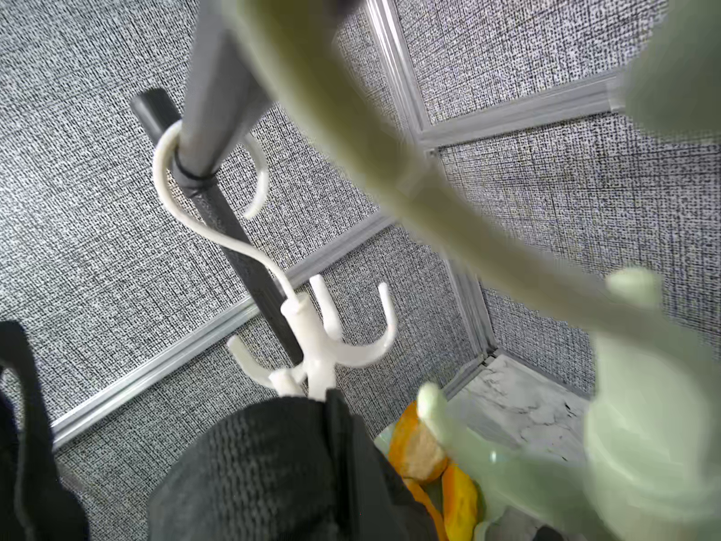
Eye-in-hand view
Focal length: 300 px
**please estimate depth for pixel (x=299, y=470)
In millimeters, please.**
67 mm

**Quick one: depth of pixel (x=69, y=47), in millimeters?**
334 mm

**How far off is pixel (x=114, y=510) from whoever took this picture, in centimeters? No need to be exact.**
46 cm

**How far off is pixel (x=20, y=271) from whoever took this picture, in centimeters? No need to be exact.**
35 cm

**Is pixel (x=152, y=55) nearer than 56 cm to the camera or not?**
yes

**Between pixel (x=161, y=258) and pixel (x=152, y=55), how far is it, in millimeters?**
250 mm

